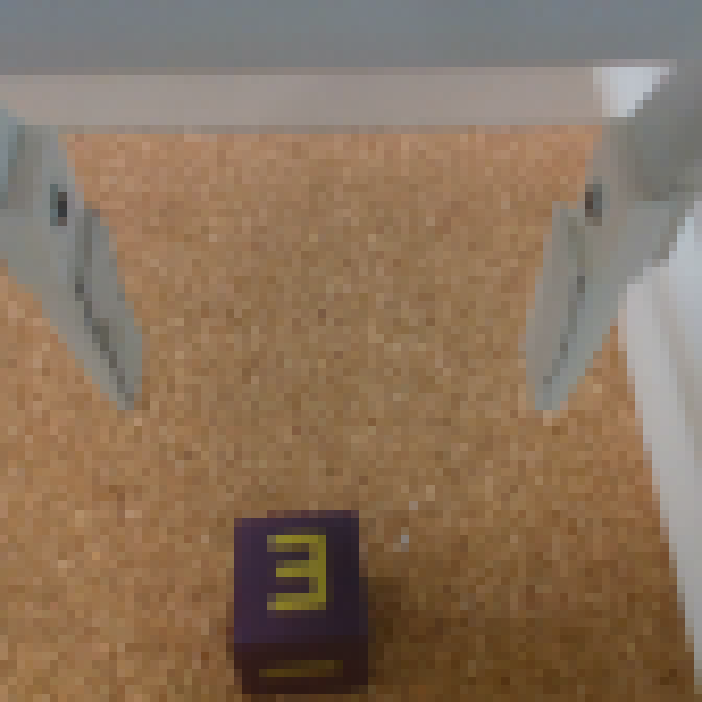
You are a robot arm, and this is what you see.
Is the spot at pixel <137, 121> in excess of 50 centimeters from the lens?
Nope.

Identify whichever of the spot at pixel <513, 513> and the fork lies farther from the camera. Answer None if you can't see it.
None

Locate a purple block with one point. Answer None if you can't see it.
<296, 597>

